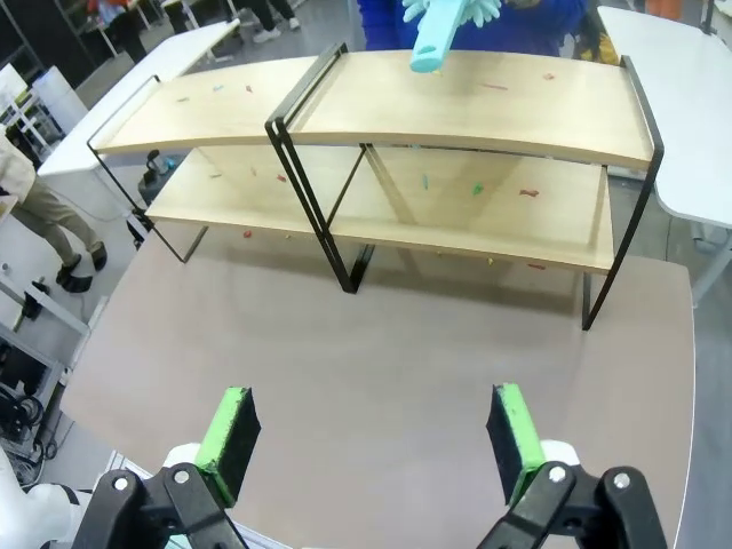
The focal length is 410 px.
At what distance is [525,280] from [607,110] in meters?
0.34

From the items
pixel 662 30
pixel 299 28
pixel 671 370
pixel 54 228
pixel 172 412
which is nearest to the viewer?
pixel 671 370

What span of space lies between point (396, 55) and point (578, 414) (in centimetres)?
56.3

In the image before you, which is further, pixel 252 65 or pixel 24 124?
pixel 24 124

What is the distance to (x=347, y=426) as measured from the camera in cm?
59.8

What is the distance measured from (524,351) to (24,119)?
16.318 ft

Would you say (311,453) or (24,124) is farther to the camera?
(24,124)

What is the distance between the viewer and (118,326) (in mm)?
815

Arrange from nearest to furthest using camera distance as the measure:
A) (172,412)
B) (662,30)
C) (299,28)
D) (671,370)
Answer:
1. (671,370)
2. (172,412)
3. (662,30)
4. (299,28)

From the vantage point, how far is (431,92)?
433mm

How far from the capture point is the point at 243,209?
2.200 ft

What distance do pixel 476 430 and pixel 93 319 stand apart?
2276 millimetres

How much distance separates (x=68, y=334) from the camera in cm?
204.7

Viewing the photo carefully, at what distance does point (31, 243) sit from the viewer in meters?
2.83

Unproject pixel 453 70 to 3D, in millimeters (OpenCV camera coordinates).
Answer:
(107, -259, 453)

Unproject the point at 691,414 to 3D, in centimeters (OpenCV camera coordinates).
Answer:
(49.4, 20.1, 46.6)

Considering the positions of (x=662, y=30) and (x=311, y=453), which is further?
(x=662, y=30)

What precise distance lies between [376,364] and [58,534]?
661 millimetres

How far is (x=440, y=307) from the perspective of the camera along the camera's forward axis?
0.67 metres

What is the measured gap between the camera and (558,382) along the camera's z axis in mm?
556

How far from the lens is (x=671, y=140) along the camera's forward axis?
2.410ft

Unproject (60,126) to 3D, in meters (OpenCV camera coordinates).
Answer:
(-3.463, -1.765, 3.544)

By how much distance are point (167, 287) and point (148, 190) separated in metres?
1.39
